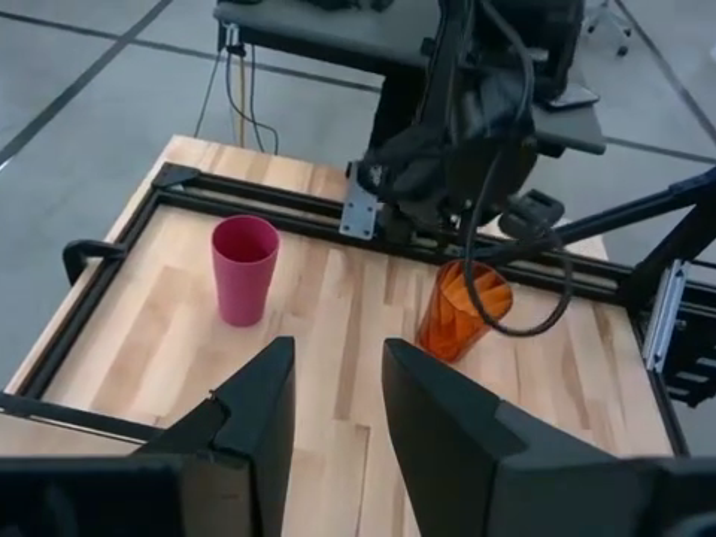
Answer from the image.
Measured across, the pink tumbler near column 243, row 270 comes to 2.6 inches.
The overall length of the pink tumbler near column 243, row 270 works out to 5.6 inches.
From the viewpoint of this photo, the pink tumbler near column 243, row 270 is 20.8 inches away.
